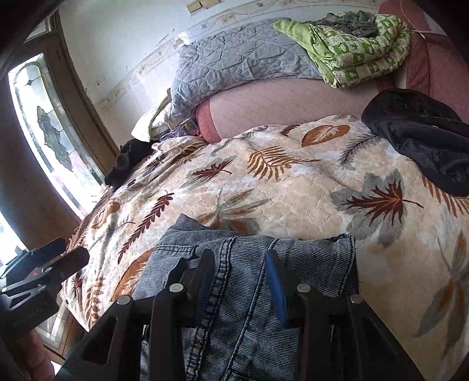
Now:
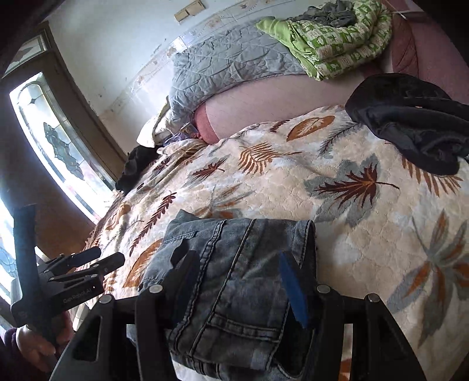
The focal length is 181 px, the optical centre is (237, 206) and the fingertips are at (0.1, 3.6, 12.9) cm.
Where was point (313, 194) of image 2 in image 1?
[341, 208]
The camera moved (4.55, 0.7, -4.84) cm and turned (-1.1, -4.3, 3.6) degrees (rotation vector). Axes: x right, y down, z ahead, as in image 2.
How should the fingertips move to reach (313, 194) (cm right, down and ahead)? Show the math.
Same point in image 1: (341, 208)
Lens distortion: too large to triangulate
Depth ≈ 26.0 cm
Right of the camera ≈ 11.7 cm
Down from the camera ≈ -1.9 cm
Offset = (right, down, depth) − fingertips = (11.7, -1.9, 26.0) − (0.1, 3.6, 12.9) = (11.6, -5.5, 13.1) cm
Would the fingertips close on that exact spot? no
